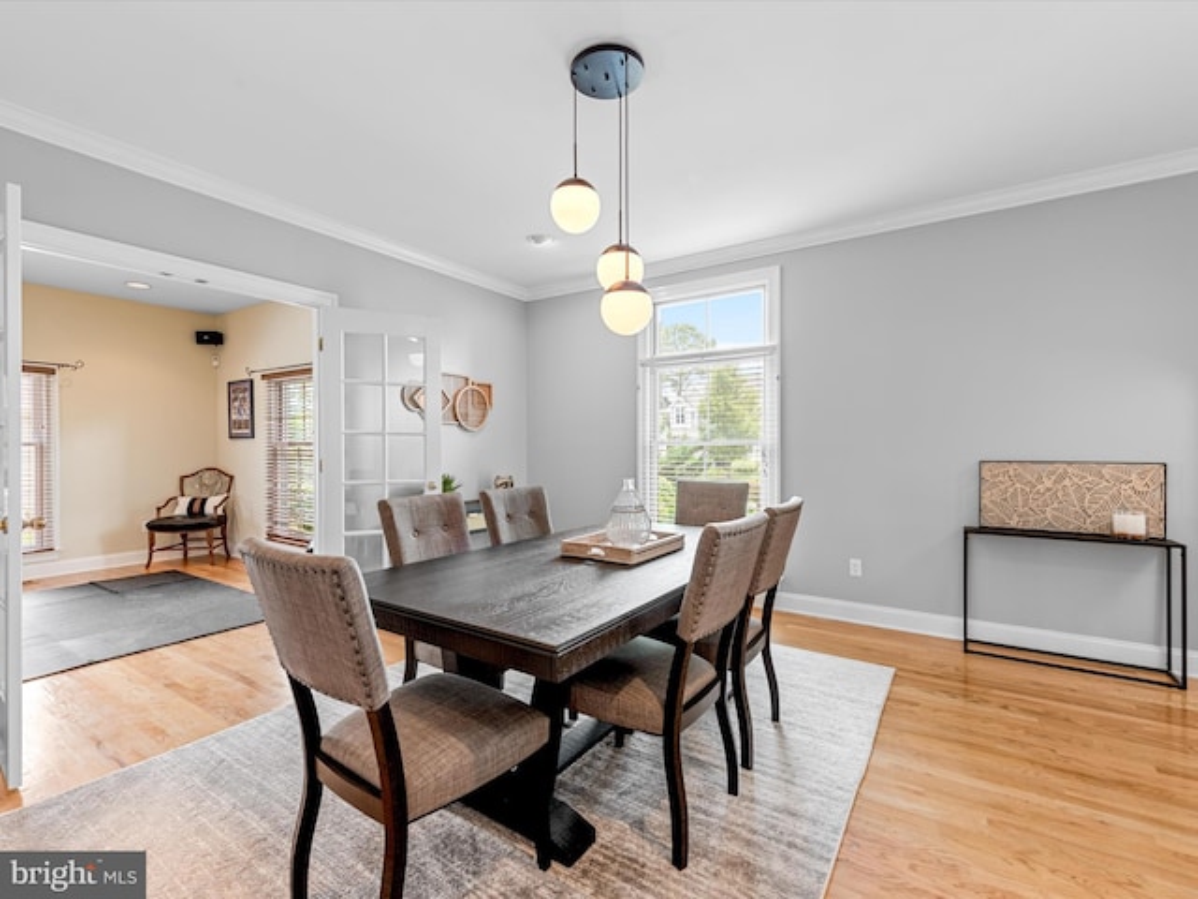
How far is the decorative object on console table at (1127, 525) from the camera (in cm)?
296.9
